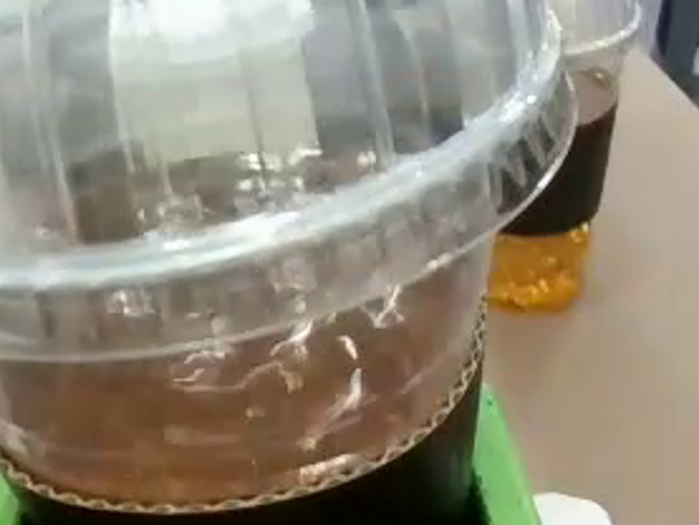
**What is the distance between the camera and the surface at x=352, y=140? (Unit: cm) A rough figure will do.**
8 cm.

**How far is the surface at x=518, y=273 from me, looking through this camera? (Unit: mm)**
423 mm.

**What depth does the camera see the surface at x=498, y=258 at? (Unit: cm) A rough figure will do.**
42 cm.

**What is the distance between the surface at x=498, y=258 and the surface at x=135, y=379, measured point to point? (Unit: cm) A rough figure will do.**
35 cm.

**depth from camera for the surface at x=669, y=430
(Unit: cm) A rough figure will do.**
37 cm.

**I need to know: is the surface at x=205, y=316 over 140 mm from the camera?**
No.

